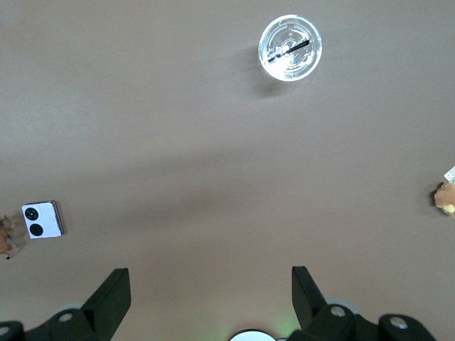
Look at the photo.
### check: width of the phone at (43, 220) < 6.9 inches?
yes

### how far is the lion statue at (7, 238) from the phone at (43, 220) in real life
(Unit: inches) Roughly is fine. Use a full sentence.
The real-world distance between the phone at (43, 220) and the lion statue at (7, 238) is approximately 5 inches.

